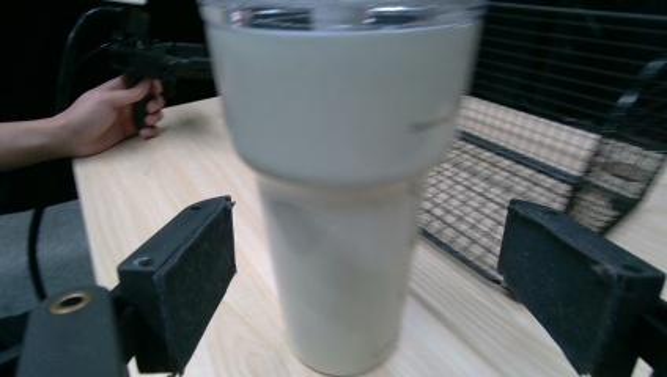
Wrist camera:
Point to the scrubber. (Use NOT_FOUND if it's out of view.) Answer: NOT_FOUND
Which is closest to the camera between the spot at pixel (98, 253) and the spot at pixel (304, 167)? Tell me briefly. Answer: Closer: the spot at pixel (304, 167)
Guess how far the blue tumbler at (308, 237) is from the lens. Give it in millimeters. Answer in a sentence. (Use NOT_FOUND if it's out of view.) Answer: NOT_FOUND
